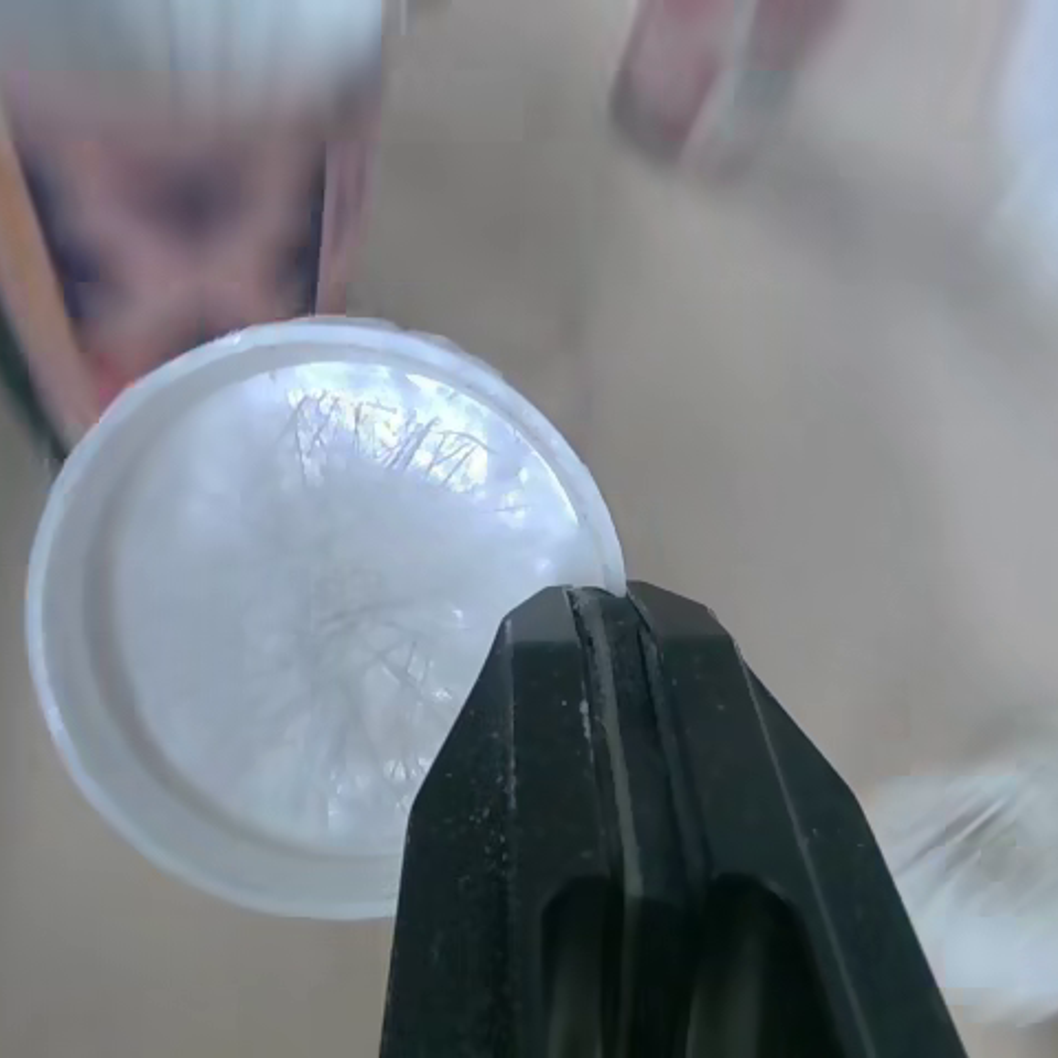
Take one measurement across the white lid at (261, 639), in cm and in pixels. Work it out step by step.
True span ≈ 7.0 cm
Edge pixels: (124, 831), (466, 355)
Span in the image = √((466 - 124)² + (831 - 355)²) = 586 px
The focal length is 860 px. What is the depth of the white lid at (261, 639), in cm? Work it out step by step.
Distance = focal length · true span / span in the image = 860 · 7.0 / 586 = 10.3 cm
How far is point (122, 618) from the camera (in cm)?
10.5
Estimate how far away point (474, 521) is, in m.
0.111
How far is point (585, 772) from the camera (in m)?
0.062
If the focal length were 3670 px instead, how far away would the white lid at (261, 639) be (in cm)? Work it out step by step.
Distance = focal length · true span / span in the image = 3670 · 7.0 / 586 = 43.8 cm
